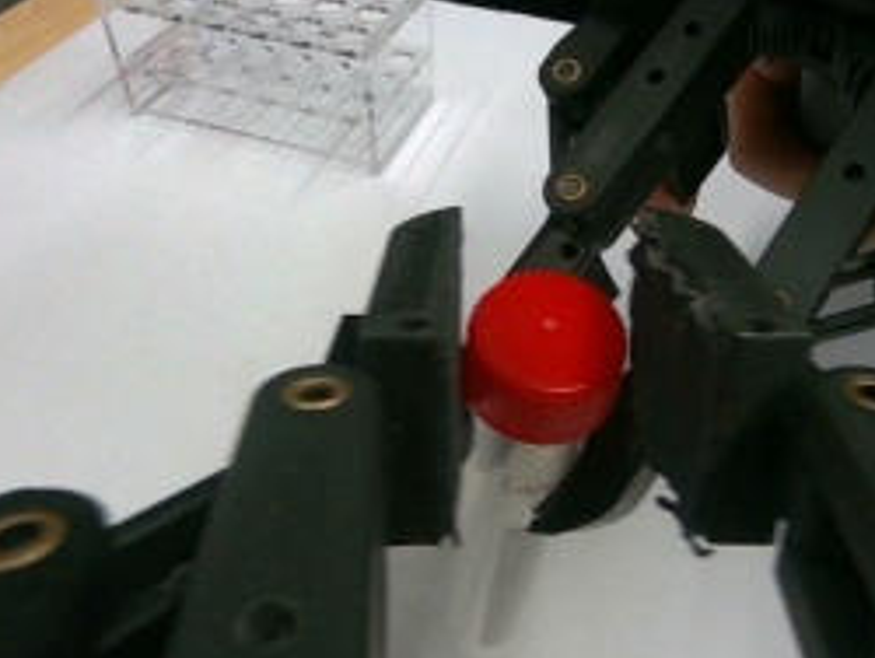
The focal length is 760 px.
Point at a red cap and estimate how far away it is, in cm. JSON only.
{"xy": [544, 351], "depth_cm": 9.9}
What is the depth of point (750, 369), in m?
0.072
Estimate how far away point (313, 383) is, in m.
0.070
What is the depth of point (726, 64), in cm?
13.6
